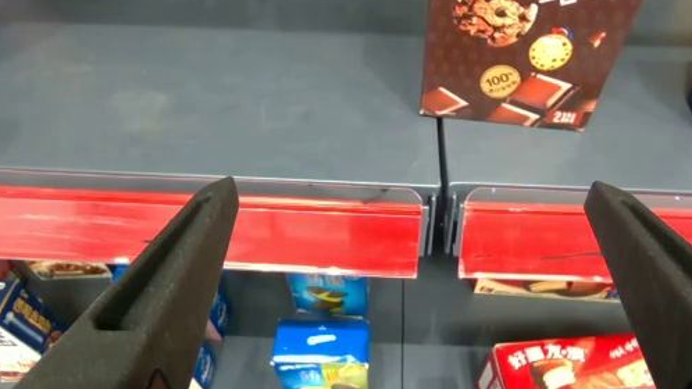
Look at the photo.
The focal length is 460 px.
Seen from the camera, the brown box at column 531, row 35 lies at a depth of 0.201 m.
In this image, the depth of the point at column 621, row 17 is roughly 0.186 m.
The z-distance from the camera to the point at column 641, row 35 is 0.292 m.
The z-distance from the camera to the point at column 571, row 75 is 0.211 m.
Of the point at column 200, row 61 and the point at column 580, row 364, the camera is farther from the point at column 580, row 364.
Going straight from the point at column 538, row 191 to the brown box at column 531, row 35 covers 0.071 m.
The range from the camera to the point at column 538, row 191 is 0.209 m.
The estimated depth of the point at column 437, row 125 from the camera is 0.245 m.
